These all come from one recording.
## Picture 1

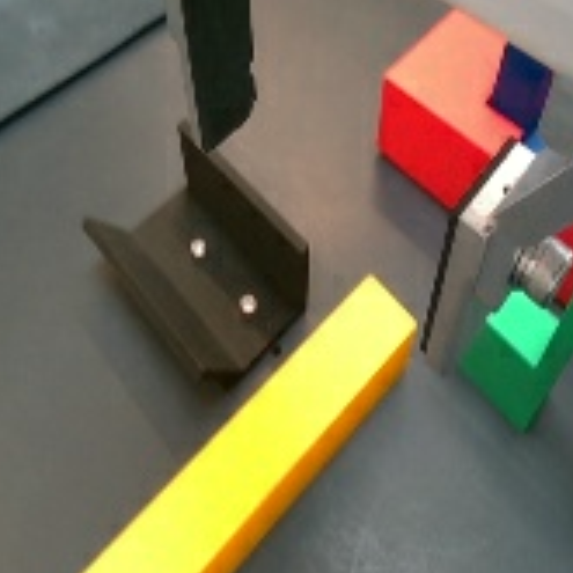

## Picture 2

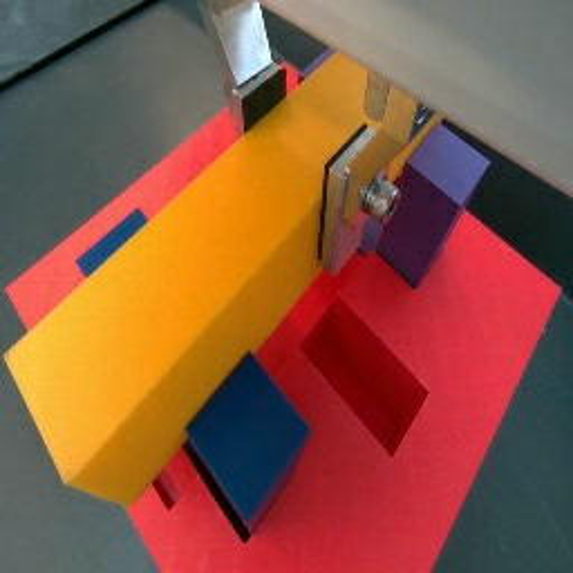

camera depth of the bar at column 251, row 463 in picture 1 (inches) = 11
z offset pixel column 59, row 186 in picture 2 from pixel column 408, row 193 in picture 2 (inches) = 5
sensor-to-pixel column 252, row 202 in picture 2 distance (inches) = 5
